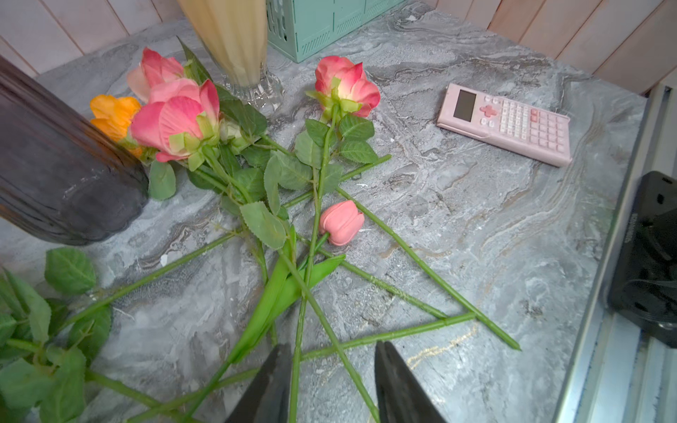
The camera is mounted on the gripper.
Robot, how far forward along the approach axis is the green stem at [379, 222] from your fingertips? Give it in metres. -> 0.151 m
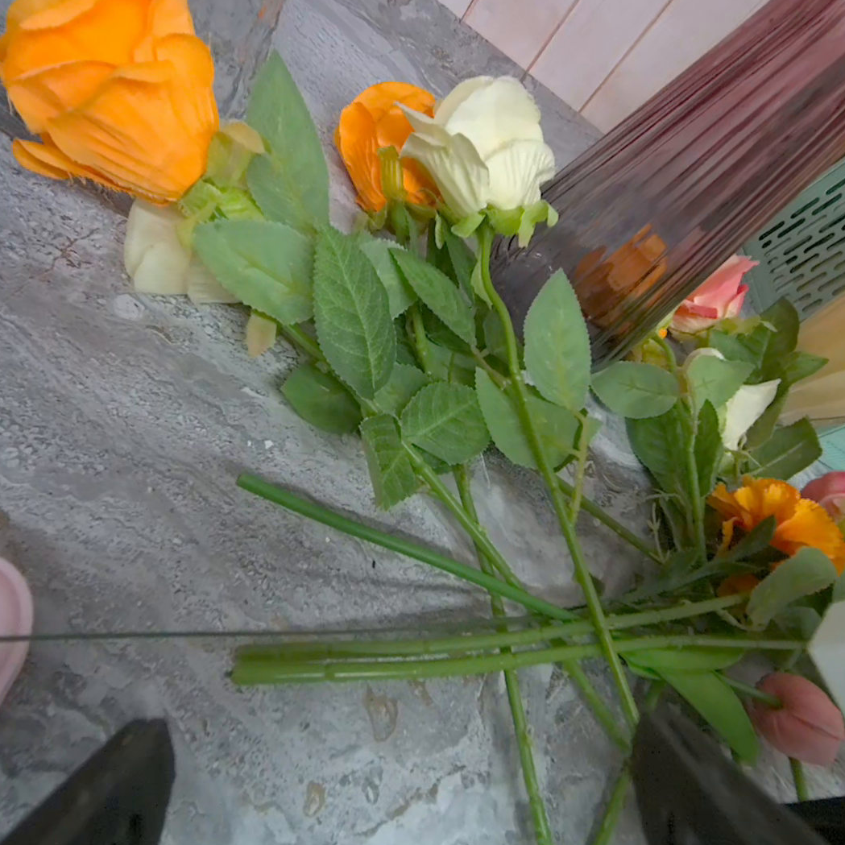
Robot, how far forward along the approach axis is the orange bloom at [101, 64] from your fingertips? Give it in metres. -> 0.102 m
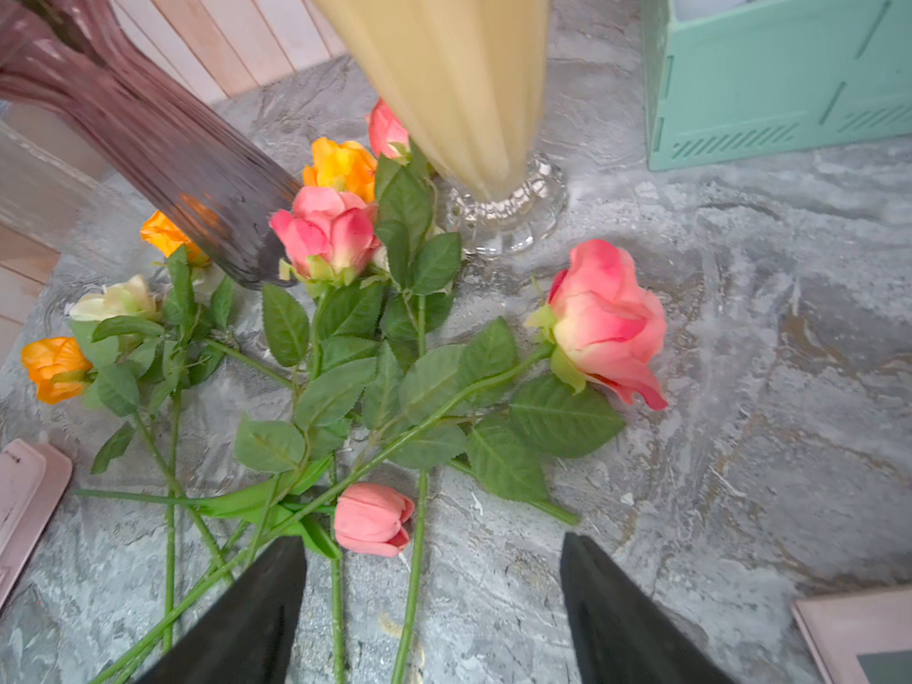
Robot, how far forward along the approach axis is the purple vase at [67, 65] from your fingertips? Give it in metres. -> 0.173 m
